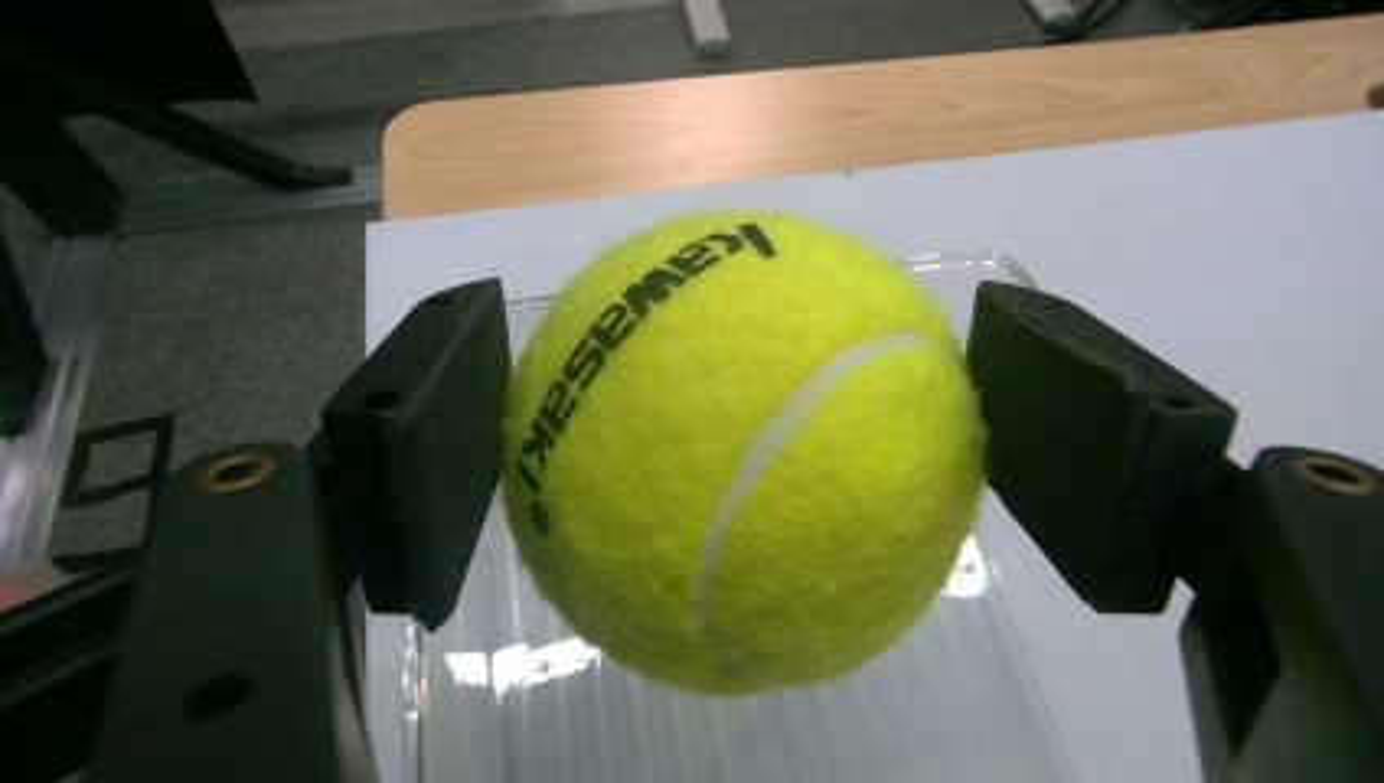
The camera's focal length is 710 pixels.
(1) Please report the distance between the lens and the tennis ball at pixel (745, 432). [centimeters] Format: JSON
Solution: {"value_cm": 6.7}
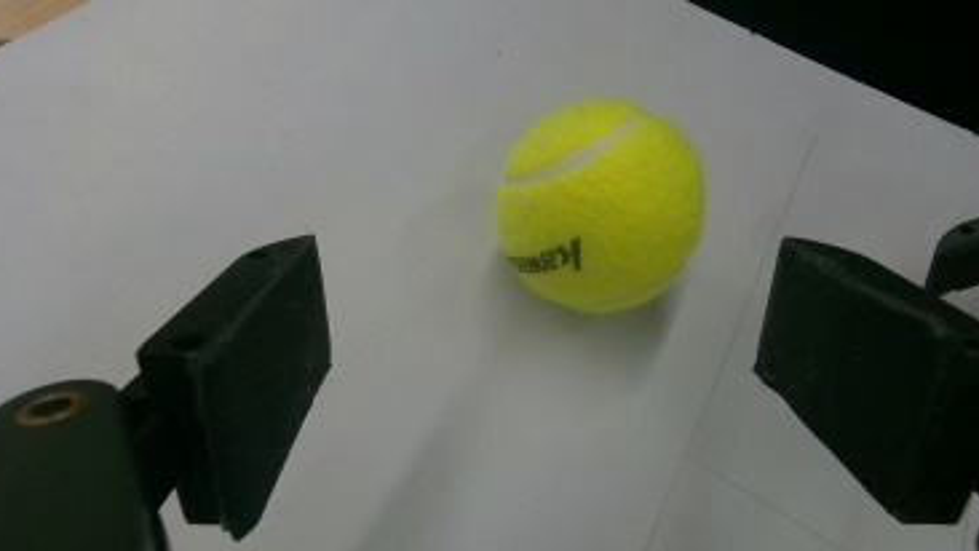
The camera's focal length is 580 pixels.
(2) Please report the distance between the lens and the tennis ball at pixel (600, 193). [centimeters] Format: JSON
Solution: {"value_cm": 15.8}
